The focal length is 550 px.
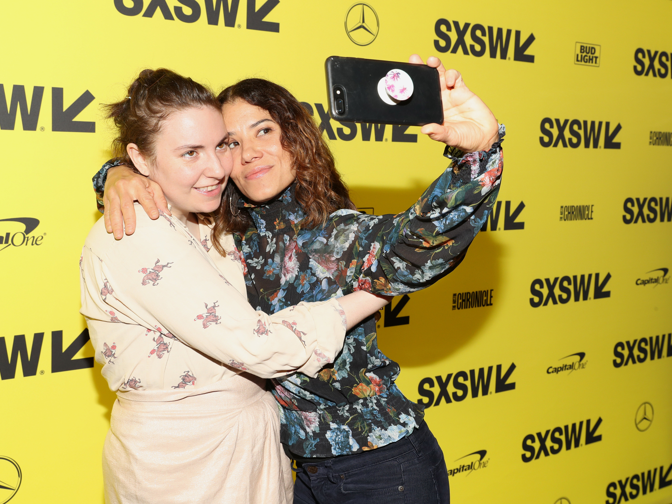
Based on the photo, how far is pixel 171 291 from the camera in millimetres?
1002

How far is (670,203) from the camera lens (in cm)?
275

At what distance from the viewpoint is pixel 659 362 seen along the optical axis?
9.31 ft

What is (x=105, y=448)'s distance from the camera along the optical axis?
1.22m

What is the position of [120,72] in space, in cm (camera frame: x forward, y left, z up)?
(157, 62, 52)

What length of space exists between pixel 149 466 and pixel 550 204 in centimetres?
195

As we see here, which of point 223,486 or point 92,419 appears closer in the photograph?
point 223,486

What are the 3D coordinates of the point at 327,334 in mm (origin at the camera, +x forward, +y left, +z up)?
(1045, 17, -157)

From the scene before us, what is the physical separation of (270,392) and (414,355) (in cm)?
98

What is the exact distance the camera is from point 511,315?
236 centimetres

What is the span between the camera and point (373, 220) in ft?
3.84

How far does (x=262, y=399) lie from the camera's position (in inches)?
48.9

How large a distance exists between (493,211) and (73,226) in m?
1.57

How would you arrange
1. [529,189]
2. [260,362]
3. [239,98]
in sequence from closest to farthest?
[260,362]
[239,98]
[529,189]

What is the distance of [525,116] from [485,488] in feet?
5.29

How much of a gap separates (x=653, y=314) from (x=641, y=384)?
37 centimetres

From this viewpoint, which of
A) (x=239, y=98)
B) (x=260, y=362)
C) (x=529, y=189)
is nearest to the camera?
(x=260, y=362)

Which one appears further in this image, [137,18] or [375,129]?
[375,129]

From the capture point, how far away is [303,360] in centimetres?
103

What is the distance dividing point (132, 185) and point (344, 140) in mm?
960

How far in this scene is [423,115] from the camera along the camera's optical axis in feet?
2.98

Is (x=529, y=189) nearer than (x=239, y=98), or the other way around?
(x=239, y=98)

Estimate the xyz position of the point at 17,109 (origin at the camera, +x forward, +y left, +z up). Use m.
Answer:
(1.47, 0.87, 0.39)
